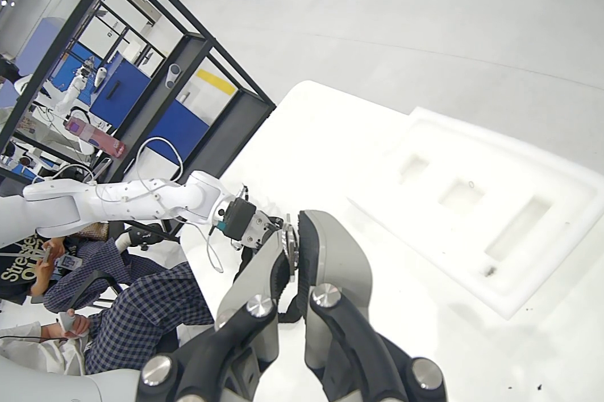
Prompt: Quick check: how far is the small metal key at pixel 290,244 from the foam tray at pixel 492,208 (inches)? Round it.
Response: Approx. 14 inches.

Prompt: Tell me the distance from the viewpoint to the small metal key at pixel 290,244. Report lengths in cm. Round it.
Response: Approx. 12 centimetres.

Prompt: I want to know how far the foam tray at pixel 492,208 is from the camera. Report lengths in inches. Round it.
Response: Approx. 14 inches.

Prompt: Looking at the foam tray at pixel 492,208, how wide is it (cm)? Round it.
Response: Approx. 21 centimetres.

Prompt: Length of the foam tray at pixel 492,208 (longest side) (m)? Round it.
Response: Approx. 0.30 metres.

